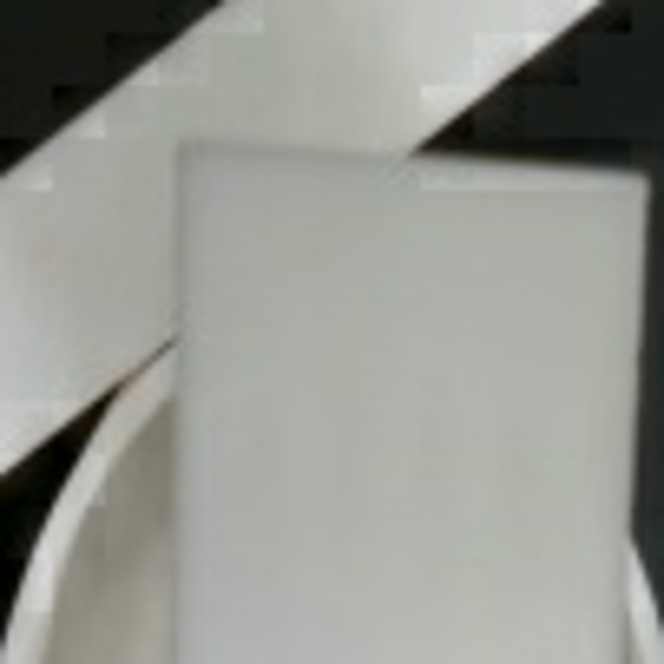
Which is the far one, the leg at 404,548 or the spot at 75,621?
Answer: the spot at 75,621
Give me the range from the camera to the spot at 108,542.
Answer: 166 millimeters
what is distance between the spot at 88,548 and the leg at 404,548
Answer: 95 millimeters
